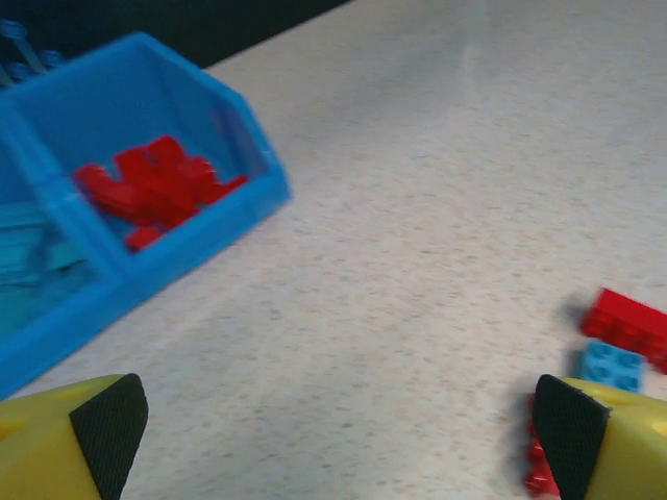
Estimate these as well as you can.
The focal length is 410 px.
Operator: Compute the lateral displacement of the red lego @ x=626, y=323 from the center of the fingertips. Give it in centimeters.
Robot: 18.6 cm to the right.
Operator: Must the jaws be moved left so they line up with the blue lego @ x=615, y=367? Return a boolean.
Robot: False
Operator: What is the depth gap between the gripper fingertips and the red lego @ x=626, y=323, along the approach direction only? Give it in centimeters.
Robot: 14.6 cm.
Operator: How far must I push the gripper forward so the fingertips line up with the blue lego @ x=615, y=367? Give it in centimeters.
Robot: 12.8 cm.
